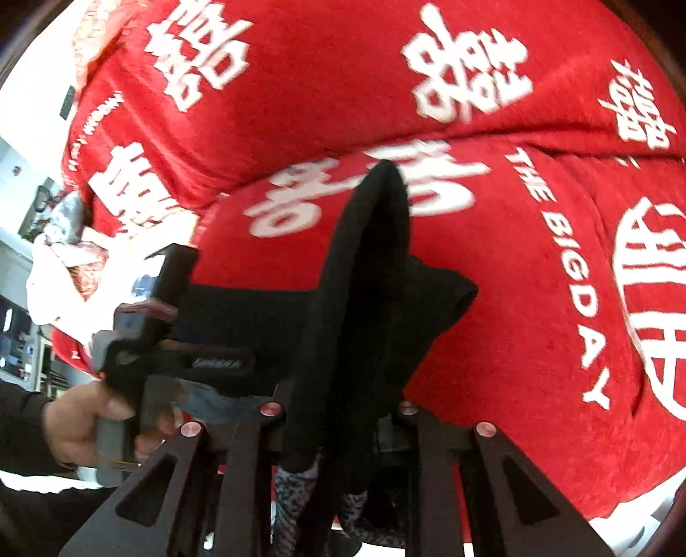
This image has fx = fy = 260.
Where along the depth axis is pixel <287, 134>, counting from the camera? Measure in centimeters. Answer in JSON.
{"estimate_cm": 41}
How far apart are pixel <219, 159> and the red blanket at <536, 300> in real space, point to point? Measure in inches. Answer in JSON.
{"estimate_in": 23}
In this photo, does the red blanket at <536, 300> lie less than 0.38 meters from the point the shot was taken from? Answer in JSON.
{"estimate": true}
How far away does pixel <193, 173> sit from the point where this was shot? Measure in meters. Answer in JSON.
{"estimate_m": 0.50}
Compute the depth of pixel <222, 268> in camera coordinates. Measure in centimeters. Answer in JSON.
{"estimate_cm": 39}
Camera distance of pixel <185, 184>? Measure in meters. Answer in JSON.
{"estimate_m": 0.54}
